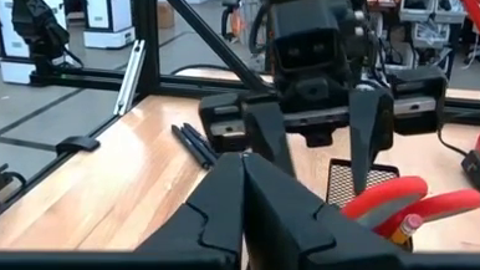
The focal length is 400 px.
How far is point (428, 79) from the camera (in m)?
0.29
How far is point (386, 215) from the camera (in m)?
0.23
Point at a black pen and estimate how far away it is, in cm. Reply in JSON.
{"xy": [179, 135], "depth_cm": 60.3}
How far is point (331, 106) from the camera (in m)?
0.30
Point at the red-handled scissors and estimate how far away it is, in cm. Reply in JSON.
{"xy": [387, 198], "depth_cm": 22.4}
